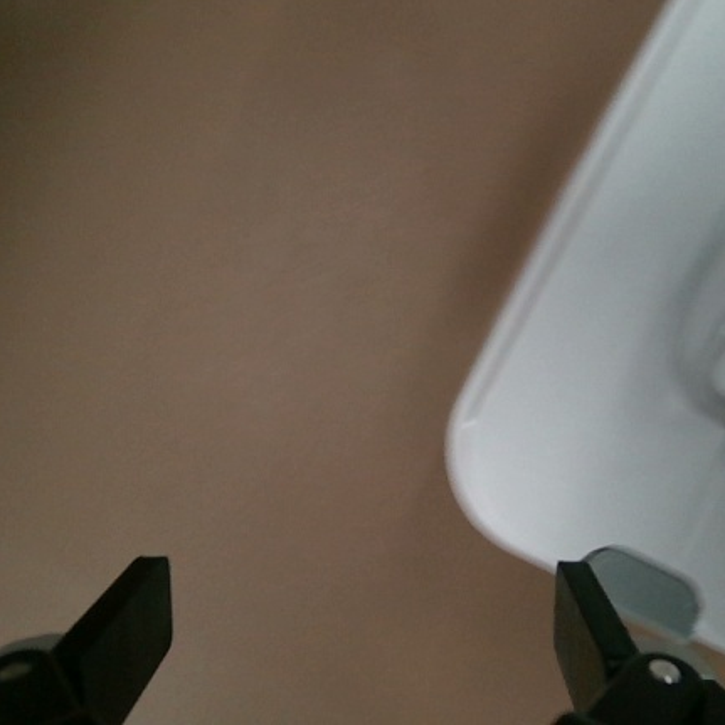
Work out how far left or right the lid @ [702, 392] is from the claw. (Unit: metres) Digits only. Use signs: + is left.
-0.148

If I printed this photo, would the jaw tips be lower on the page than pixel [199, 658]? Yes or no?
no

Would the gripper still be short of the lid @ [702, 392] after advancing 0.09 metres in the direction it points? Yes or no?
yes

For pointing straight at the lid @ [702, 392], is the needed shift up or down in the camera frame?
up

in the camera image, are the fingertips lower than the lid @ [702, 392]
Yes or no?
yes

